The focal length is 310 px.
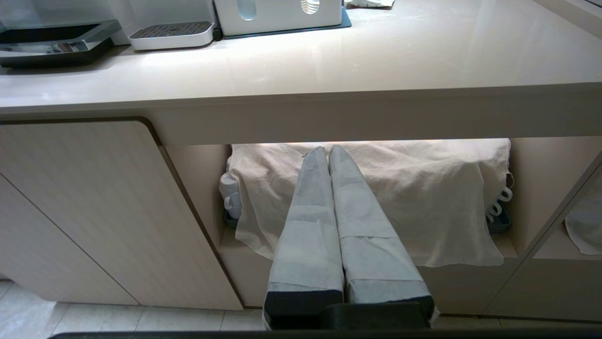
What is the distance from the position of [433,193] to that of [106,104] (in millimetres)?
722

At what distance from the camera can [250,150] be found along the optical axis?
2.800ft

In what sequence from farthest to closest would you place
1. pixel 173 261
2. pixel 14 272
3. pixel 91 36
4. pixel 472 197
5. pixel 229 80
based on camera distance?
pixel 14 272
pixel 173 261
pixel 472 197
pixel 91 36
pixel 229 80

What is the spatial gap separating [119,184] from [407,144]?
700mm

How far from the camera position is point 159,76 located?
579mm

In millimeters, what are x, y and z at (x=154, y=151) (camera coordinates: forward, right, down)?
(581, -281, -40)

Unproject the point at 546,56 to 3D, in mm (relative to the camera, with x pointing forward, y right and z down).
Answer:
(502, 407, -193)

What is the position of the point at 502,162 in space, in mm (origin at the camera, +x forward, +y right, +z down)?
(736, 487, -26)

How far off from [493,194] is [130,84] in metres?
0.842

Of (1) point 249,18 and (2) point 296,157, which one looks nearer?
(1) point 249,18

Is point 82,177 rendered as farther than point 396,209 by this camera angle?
No

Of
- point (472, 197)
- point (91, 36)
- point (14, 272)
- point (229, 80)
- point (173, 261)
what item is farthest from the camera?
point (14, 272)

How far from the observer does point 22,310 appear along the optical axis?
4.020 feet

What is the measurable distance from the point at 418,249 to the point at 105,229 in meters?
0.823

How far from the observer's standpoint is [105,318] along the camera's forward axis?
116.2 cm

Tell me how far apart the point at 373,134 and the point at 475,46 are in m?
0.256

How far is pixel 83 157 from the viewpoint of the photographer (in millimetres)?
609

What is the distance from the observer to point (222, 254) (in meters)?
0.867

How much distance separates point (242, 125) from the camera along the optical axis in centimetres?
53.5

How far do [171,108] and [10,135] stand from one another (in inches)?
13.69

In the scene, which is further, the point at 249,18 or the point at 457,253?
the point at 457,253

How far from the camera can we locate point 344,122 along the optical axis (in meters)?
0.513

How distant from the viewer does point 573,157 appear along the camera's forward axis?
0.585 m
